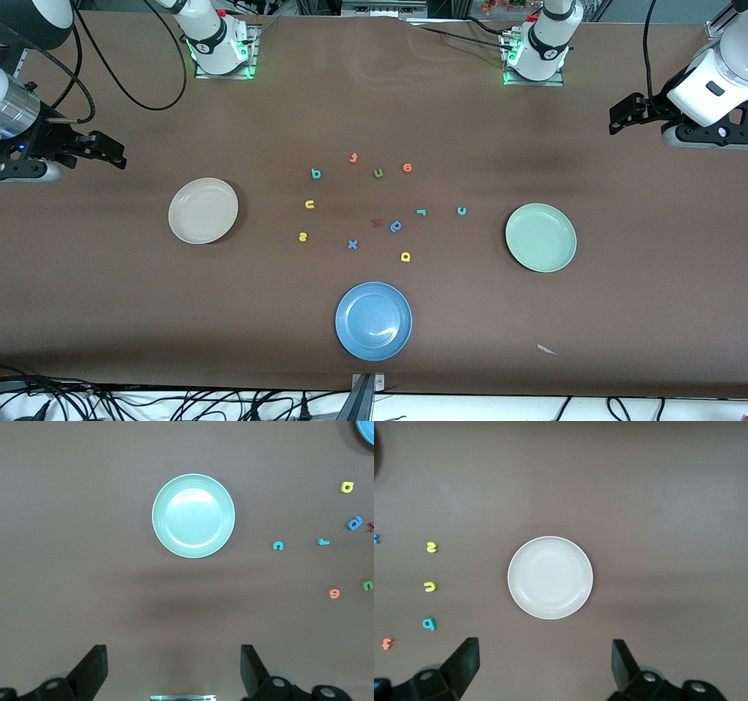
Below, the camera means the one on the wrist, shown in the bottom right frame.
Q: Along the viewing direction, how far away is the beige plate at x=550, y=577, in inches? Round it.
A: approx. 21 inches
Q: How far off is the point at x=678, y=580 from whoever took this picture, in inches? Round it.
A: approx. 22 inches
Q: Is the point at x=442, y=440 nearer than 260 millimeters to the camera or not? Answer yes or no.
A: no
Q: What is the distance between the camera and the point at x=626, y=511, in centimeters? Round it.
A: approx. 53 centimeters
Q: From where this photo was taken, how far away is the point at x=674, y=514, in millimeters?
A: approx. 525 millimeters
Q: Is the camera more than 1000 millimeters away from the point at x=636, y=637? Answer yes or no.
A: no
